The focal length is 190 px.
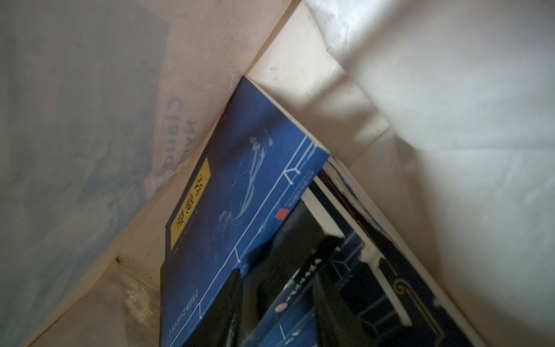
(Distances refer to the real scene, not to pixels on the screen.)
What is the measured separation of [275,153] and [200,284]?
8.8 cm

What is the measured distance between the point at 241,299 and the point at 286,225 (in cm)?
4.0

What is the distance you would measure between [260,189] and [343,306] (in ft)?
0.182

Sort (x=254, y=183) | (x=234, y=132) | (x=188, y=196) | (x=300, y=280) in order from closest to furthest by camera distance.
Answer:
1. (x=300, y=280)
2. (x=254, y=183)
3. (x=234, y=132)
4. (x=188, y=196)

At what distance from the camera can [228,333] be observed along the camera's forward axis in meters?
0.071

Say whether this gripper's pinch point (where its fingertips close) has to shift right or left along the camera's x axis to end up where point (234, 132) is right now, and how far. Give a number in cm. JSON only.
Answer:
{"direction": "left", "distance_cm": 2.8}

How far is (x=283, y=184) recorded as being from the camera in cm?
8.5

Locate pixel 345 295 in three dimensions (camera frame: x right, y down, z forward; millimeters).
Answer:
(32, 52, 87)

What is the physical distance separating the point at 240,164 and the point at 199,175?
0.201 ft

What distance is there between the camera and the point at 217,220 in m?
0.122

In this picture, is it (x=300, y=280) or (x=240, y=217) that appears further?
(x=240, y=217)

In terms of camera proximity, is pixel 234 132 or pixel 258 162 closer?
pixel 258 162

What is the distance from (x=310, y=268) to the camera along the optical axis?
76 millimetres

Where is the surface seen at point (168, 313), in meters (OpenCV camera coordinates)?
(-0.076, 0.095, 0.139)

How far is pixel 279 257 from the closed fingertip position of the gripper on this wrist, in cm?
2.0

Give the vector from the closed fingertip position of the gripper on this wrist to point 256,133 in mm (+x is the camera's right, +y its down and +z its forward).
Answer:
(-11, -71, 17)

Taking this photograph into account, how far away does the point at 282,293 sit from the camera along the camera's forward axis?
78 millimetres

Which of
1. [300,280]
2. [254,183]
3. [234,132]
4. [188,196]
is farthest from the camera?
[188,196]

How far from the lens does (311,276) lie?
0.258 feet

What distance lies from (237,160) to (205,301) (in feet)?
0.250

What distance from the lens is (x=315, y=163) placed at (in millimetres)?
79

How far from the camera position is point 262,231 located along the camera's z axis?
0.292ft

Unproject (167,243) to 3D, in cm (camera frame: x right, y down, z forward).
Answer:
(-9.9, 6.3, 18.1)

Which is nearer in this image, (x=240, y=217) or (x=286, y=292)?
(x=286, y=292)

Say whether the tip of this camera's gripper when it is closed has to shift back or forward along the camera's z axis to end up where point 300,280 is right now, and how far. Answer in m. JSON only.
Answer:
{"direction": "back", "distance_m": 0.018}

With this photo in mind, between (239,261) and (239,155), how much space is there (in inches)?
2.22

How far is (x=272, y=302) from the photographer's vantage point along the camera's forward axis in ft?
0.261
